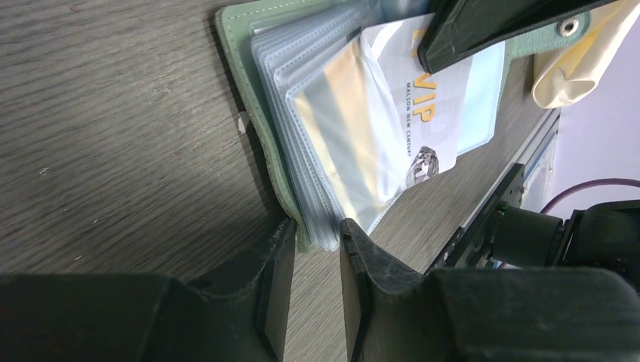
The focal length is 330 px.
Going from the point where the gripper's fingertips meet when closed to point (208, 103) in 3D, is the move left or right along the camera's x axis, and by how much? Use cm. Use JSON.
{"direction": "left", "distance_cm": 3.6}

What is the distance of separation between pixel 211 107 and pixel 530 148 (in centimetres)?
47.1

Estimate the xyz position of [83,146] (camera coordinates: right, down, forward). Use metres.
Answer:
(-0.066, -0.010, 0.090)

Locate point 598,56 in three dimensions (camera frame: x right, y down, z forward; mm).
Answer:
(274, -124, 317)

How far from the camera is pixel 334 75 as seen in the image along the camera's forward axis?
124mm

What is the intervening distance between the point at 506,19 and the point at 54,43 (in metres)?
0.149

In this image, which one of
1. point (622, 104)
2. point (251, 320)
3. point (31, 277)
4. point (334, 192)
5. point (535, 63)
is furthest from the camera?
point (622, 104)

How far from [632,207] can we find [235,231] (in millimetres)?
337

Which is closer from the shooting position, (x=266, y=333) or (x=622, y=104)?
(x=266, y=333)

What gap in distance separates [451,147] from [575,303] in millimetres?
154

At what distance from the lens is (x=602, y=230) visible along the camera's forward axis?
0.920ft

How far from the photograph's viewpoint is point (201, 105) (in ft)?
0.363

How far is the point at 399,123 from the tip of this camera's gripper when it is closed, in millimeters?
60

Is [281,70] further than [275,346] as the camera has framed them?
Yes

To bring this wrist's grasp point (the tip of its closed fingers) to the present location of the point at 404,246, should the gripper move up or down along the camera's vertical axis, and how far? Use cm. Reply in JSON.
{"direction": "down", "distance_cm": 3.0}

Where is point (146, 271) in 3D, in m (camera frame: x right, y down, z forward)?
(-0.059, 0.030, 0.110)

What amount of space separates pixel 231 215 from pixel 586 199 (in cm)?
68.1

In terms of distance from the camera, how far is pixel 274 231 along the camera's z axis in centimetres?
12.1

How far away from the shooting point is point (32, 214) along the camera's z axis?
3.35 inches

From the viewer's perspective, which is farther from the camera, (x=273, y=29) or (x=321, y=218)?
(x=321, y=218)

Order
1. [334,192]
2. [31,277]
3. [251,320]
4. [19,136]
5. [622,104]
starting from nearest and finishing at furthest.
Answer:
[31,277] → [251,320] → [19,136] → [334,192] → [622,104]

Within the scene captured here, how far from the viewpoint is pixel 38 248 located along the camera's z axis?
88 millimetres

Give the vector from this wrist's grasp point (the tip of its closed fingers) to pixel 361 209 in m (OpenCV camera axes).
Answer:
(0.022, -0.005, 0.006)

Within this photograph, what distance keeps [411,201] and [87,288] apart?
0.221m

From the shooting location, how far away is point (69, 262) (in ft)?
0.306

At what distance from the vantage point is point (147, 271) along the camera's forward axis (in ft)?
0.361

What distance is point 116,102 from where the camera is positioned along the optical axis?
0.305 feet
